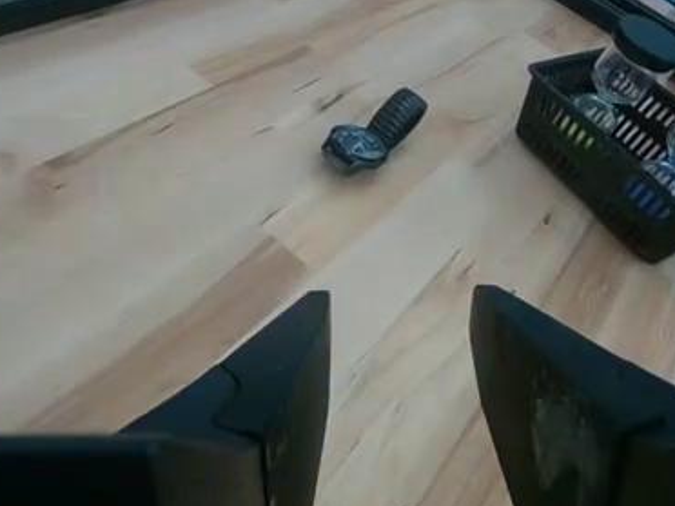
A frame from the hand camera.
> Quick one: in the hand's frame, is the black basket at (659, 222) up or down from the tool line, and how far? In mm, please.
Down by 72 millimeters.
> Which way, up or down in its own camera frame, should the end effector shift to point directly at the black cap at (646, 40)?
Up.
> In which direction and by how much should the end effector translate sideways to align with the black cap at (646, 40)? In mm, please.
Right by 165 millimeters.
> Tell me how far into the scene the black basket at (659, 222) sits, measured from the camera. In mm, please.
~352 millimeters.
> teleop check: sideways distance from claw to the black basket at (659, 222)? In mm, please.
Right by 173 millimeters.
